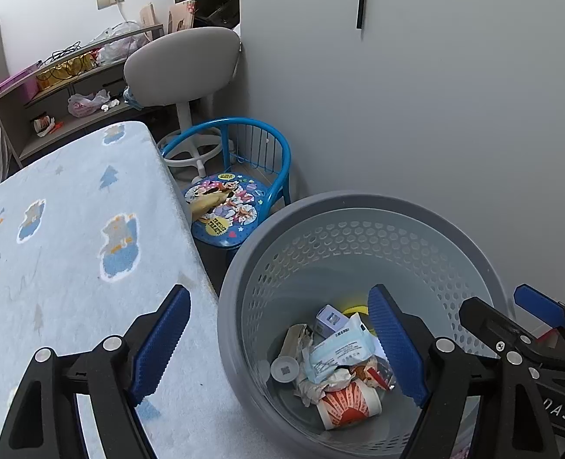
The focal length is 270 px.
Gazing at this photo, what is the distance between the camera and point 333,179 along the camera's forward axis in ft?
1.961

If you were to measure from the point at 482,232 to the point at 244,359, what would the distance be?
0.359 m

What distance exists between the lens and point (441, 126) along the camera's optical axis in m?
0.311

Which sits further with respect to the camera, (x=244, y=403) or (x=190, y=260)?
(x=190, y=260)

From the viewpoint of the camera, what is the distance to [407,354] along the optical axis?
76 millimetres

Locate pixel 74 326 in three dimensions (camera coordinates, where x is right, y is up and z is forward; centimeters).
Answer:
(-19.1, -9.1, 17.9)

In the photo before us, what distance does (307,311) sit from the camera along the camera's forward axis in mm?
379

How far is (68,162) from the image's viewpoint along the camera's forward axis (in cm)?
35.7

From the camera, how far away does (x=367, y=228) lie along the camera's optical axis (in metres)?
0.294

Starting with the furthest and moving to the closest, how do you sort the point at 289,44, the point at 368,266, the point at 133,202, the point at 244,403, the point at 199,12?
the point at 199,12 > the point at 289,44 > the point at 368,266 > the point at 133,202 > the point at 244,403

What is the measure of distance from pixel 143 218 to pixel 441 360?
0.294 metres

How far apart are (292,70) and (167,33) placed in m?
1.273

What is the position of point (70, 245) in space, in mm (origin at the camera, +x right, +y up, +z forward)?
(-246, -20, 239)

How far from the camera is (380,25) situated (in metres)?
0.306

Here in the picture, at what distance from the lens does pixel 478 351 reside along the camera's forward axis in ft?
0.623

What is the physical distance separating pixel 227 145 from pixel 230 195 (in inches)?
6.83

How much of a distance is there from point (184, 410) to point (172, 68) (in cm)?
76.1

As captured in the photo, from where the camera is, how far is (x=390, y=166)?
1.419 feet

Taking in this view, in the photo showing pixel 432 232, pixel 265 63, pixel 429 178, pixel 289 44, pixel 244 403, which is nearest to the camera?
pixel 244 403

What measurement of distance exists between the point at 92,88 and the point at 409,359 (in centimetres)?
152.2

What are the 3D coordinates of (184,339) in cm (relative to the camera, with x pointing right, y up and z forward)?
(-7.6, -8.6, 18.6)

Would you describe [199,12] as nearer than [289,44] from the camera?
No
